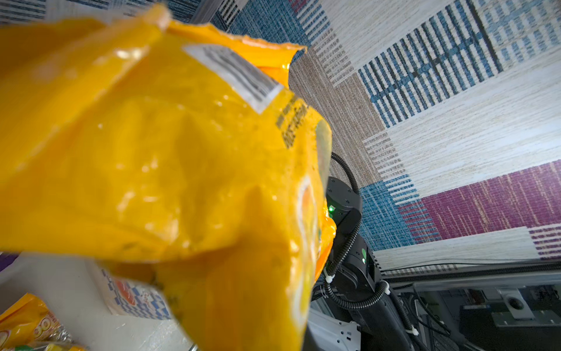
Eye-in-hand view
[request] What distance is there between the point at (498, 322) and the point at (356, 137)? Use cm. Leave out the unit.
[reply] 59
[request] The point at (347, 61) to the point at (93, 335), how far? Use cm. Leave out the unit.
[reply] 75
[request] How far does the point at (93, 335) lie from the point of view of this shot? Use cm. Leave out the unit.
[reply] 35
[request] What's the distance to the point at (282, 31) from the camera position? Use cm. Leave out the unit.
[reply] 55
[request] What's the camera's distance to the point at (463, 278)? Use cm. Leave out the unit.
[reply] 53
[request] What's the camera depth reading for the point at (353, 36)? Use cm. Leave out the unit.
[reply] 48
